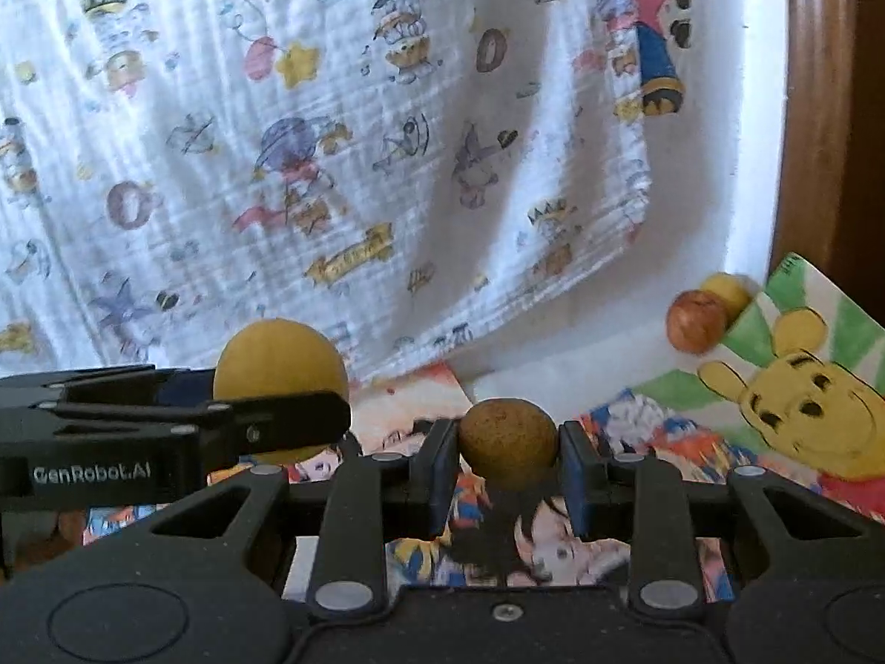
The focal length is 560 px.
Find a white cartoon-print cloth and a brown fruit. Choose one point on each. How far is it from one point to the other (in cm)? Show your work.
White cartoon-print cloth: at (235, 56), depth ≈ 31.0 cm
Brown fruit: at (507, 438), depth ≈ 13.0 cm
Gap across the image ≈ 26.5 cm
Depth gap = 31.0 - 13.0 = 18.0 cm
Total distance = √(gap across the image² + depth gap²) = √(26.5² + 18.0²) = 32.0 cm
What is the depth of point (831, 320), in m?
0.507
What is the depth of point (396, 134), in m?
0.376
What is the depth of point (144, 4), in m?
0.269
